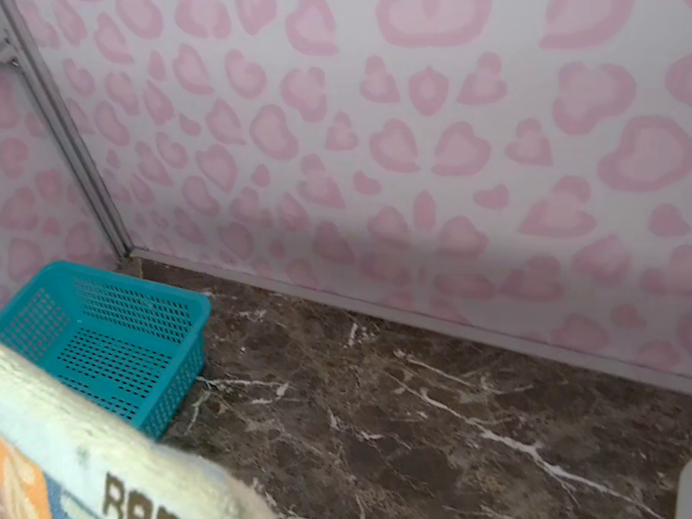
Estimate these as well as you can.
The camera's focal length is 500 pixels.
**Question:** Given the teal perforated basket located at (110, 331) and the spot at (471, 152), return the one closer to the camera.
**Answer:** The spot at (471, 152)

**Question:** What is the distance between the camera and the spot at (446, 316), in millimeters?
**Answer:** 753mm

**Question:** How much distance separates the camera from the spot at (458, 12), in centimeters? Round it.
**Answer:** 52cm

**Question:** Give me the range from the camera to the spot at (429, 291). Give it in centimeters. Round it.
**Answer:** 74cm

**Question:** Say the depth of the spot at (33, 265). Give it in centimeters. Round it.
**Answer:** 80cm

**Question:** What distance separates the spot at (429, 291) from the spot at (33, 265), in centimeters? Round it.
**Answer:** 66cm

